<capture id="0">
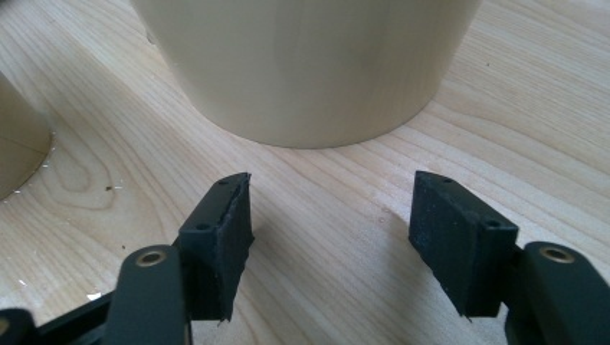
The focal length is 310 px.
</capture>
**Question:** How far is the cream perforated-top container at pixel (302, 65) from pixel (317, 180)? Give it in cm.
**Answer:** From the cream perforated-top container at pixel (302, 65) to pixel (317, 180) it is 4.5 centimeters.

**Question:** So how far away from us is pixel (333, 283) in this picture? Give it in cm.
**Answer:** The distance from the camera to pixel (333, 283) is 10.0 centimeters.

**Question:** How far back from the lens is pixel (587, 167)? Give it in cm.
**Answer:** Pixel (587, 167) sits 12.1 centimeters from the camera.

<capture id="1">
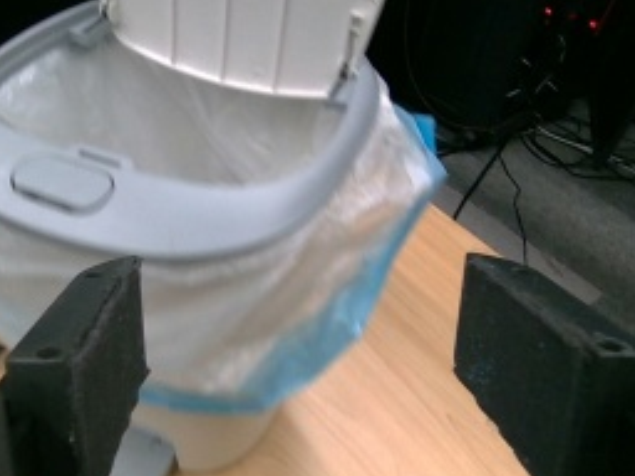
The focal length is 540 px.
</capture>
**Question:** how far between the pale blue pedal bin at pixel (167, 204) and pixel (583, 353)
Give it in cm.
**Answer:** Pixel (583, 353) lies at a distance from the pale blue pedal bin at pixel (167, 204) of about 15.3 centimeters.

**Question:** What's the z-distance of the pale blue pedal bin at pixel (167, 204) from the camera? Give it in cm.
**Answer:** The pale blue pedal bin at pixel (167, 204) is at a depth of 19.3 centimeters.

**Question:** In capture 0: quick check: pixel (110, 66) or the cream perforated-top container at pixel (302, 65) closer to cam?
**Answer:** In the depth comparison of pixel (110, 66) and the cream perforated-top container at pixel (302, 65), the closer one is the cream perforated-top container at pixel (302, 65).

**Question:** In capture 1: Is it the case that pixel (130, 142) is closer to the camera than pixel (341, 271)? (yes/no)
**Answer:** no

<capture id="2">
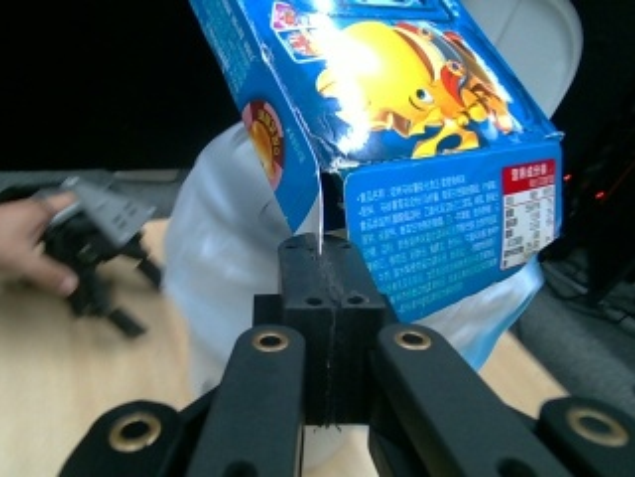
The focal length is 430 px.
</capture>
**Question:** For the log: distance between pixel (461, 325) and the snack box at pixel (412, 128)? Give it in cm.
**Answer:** A string stretched from pixel (461, 325) to the snack box at pixel (412, 128) would measure 15.1 centimeters.

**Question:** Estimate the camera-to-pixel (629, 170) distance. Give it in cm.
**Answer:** The depth of pixel (629, 170) is 191.1 centimeters.

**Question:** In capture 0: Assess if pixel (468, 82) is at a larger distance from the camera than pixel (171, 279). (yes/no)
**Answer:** yes

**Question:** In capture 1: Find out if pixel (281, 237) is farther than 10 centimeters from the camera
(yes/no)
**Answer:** yes

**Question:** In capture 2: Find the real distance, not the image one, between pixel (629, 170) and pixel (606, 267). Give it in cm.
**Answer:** Measured in 3D, the distance from pixel (629, 170) to pixel (606, 267) is 49.5 centimeters.

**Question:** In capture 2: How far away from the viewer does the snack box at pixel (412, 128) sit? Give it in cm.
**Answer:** The snack box at pixel (412, 128) lies at roughly 14.9 centimeters from the camera.

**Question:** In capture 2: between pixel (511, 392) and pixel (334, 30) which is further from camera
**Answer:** In terms of distance to the camera, between pixel (511, 392) and pixel (334, 30) the larger belongs to pixel (511, 392).

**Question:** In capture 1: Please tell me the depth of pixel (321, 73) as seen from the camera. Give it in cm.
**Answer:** Pixel (321, 73) has a depth from the camera of 29.5 centimeters.

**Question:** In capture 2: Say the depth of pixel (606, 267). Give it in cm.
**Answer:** Seen from the camera, pixel (606, 267) lies at a depth of 170.6 centimeters.

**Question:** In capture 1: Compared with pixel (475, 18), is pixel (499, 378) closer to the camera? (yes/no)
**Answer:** yes

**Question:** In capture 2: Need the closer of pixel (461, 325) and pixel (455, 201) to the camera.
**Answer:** Of pixel (455, 201) and pixel (461, 325), the one nearer the lens is pixel (455, 201).

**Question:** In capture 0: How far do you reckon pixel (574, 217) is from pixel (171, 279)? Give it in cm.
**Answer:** The direct distance between pixel (574, 217) and pixel (171, 279) works out to 13.1 centimeters.

